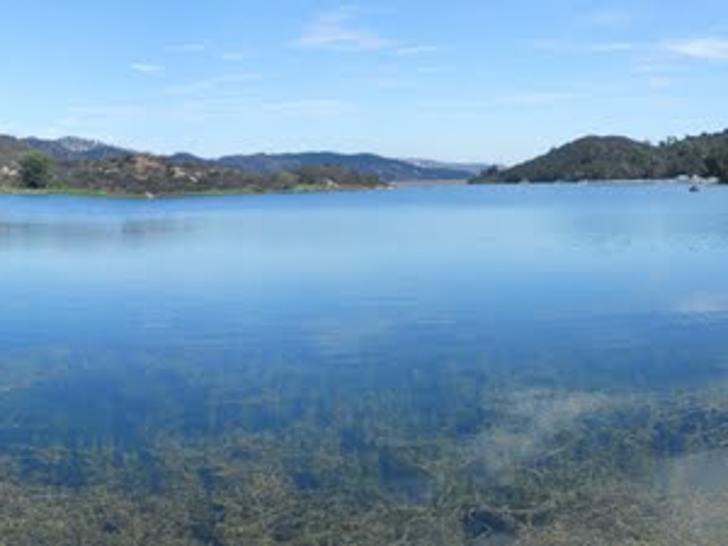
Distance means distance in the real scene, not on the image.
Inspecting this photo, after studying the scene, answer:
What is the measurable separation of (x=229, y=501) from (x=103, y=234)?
2626cm

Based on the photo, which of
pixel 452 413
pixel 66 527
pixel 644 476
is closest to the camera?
pixel 66 527

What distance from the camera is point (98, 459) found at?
7490mm

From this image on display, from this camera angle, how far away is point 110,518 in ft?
20.7

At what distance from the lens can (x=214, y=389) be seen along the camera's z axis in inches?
394

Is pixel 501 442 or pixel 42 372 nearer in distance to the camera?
pixel 501 442

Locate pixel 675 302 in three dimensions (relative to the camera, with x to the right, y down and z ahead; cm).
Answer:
(365, 35, 1709)

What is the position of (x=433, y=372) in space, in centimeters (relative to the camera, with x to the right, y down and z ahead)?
(52, 80, 1118)

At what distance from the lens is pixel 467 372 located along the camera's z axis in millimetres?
11220

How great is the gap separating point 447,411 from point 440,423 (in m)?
0.47

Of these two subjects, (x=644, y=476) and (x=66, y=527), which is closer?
(x=66, y=527)

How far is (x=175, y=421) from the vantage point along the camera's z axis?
28.6 ft

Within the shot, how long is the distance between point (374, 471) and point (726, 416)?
121 inches

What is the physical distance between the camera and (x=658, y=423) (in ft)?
29.9

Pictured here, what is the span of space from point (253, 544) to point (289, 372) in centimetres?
501

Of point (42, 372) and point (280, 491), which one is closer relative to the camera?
point (280, 491)

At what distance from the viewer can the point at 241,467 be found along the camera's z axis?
7.43 meters

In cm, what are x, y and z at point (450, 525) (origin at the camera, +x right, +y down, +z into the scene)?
(38, 116, 640)

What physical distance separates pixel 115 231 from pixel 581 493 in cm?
2752

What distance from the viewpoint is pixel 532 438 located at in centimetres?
853

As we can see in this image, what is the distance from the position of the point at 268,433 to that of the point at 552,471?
1.79 metres

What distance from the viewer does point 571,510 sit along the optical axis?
681 cm

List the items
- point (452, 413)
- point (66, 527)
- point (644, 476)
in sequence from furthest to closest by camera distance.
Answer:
1. point (452, 413)
2. point (644, 476)
3. point (66, 527)
